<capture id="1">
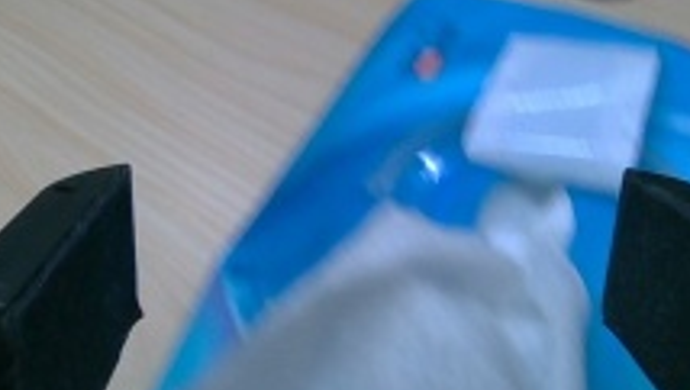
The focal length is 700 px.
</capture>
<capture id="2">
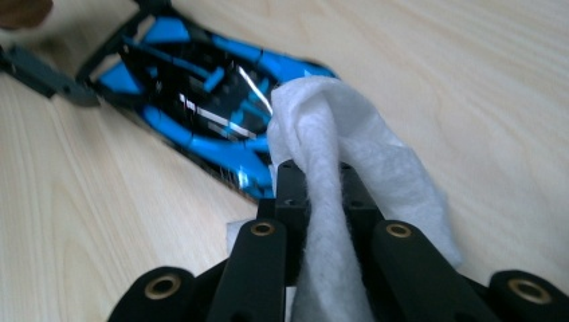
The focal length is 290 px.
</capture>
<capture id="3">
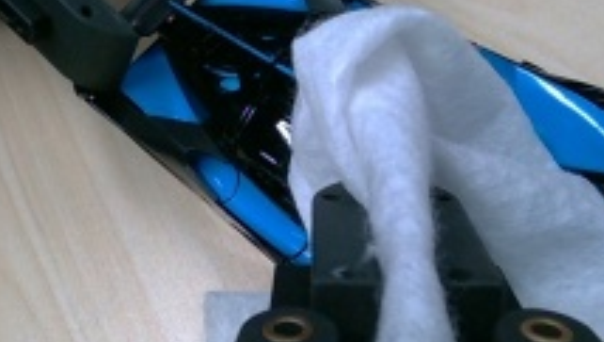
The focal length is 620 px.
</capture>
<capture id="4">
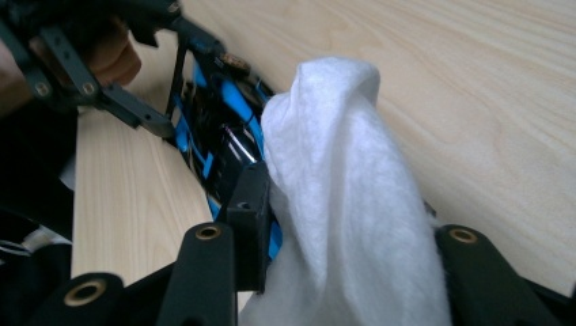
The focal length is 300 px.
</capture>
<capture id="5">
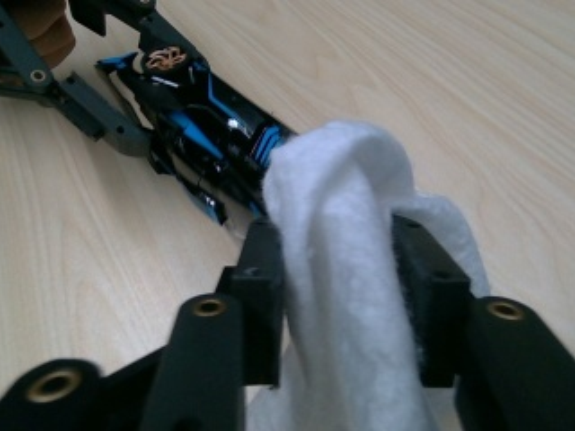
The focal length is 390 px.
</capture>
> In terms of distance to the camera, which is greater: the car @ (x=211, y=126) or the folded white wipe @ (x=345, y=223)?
The car
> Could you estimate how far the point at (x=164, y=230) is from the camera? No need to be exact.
Around 0.19m
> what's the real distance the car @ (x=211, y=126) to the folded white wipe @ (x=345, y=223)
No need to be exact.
Around 0.09m
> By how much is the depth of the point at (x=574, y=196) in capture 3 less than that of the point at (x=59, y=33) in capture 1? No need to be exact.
0.21m
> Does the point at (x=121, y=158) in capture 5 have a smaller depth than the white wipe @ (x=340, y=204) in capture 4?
No
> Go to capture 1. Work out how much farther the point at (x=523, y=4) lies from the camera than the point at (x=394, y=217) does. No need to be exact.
Around 0.04m
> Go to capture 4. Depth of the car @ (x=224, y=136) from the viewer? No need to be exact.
Around 0.14m
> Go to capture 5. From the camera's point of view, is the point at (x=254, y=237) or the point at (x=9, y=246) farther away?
The point at (x=9, y=246)
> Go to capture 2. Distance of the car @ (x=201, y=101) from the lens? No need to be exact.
Around 0.13m
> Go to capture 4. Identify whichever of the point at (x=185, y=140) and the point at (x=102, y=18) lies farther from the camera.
The point at (x=102, y=18)
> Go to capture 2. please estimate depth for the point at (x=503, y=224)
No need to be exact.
Around 0.10m
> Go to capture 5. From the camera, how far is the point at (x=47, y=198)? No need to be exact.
Around 0.22m
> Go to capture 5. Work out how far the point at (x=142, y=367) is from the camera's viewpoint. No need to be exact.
Around 0.06m
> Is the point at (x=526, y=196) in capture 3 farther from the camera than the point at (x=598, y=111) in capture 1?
No
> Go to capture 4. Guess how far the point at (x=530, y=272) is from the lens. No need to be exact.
Around 0.10m
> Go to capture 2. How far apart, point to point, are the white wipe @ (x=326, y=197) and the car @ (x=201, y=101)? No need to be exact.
Around 0.08m
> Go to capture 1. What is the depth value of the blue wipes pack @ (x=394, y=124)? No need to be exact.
Around 0.18m
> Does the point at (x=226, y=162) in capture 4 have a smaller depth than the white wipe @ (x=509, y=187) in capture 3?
No
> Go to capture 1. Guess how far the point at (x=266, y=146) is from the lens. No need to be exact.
Around 0.26m
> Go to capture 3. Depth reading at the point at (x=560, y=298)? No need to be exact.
Around 0.09m
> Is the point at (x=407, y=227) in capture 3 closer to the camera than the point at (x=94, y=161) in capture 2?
Yes
